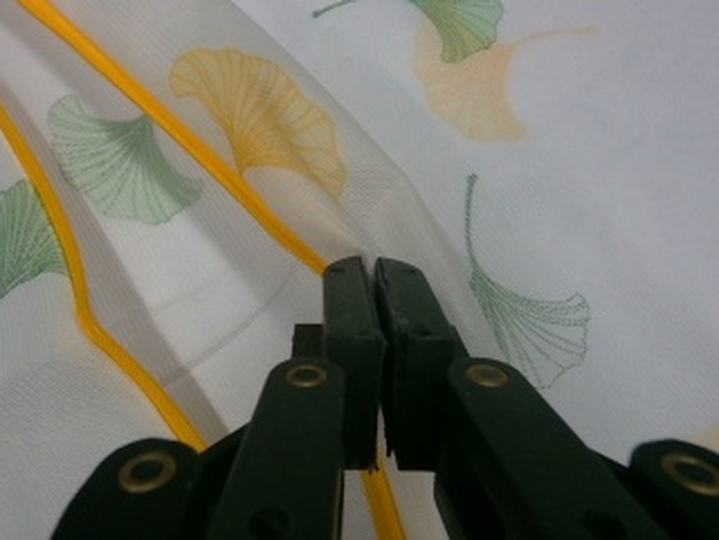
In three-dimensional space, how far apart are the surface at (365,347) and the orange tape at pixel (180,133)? 4.0 inches
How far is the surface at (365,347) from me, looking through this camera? 3.0 inches
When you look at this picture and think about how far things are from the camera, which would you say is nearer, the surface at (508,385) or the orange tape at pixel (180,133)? The surface at (508,385)
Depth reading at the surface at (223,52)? 5.8 inches
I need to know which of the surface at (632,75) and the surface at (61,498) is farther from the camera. The surface at (632,75)
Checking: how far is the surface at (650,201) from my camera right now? 6.0 inches
